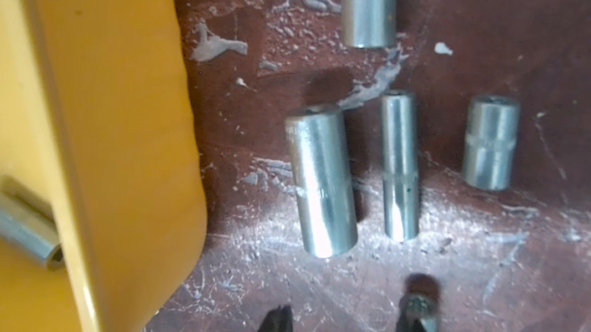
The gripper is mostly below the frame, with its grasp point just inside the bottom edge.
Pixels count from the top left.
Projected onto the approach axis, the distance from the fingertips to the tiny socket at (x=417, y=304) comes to 31 millimetres.
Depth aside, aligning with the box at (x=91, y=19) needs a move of 67 millimetres left and 65 millimetres up.
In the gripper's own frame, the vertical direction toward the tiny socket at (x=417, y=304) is down.
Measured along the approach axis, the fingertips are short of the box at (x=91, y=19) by 37 millimetres.
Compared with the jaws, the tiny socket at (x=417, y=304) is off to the right.
